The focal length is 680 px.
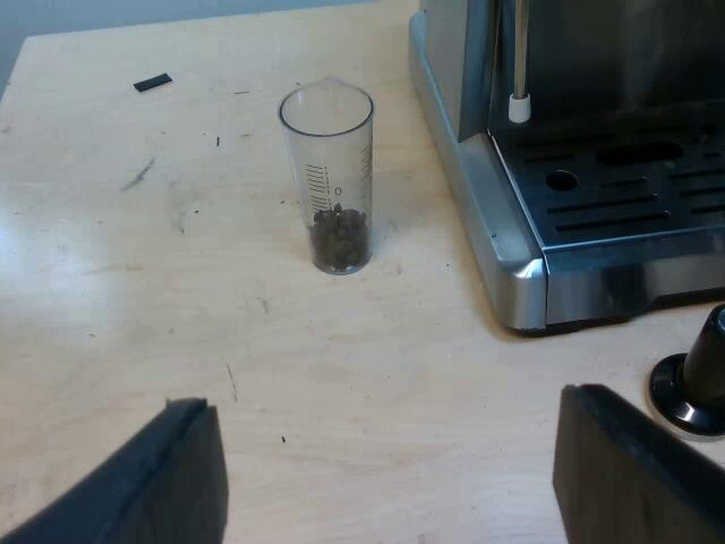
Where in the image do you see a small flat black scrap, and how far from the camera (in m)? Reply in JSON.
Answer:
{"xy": [153, 82], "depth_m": 0.613}

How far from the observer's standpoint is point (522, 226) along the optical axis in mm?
393

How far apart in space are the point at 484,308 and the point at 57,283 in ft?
0.912

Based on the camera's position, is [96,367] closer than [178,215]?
Yes

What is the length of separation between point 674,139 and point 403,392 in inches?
9.36

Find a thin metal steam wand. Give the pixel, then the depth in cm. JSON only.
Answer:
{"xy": [519, 68], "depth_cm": 39.6}

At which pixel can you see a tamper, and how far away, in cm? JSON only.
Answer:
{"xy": [697, 380], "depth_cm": 34.7}

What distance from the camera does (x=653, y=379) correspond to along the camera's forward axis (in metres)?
0.376

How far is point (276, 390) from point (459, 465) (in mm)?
110

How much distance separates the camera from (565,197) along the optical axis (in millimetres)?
406

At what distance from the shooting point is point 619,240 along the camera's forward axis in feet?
1.246

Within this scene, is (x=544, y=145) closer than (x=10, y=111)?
Yes

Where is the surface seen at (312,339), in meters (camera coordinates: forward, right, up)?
(0.414, -0.036, -0.030)

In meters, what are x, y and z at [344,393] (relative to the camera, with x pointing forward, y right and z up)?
(0.387, -0.015, -0.059)

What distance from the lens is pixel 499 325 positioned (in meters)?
0.415

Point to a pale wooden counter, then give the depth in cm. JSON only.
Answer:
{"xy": [136, 283], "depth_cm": 45.2}

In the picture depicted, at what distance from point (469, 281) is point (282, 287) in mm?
120

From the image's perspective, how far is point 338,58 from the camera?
632mm

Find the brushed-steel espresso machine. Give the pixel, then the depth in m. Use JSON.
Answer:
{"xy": [476, 215], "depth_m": 0.418}

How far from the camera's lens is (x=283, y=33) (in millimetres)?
665

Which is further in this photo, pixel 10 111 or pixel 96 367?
pixel 10 111

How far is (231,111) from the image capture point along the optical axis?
580 millimetres

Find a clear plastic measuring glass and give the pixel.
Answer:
[326,159]
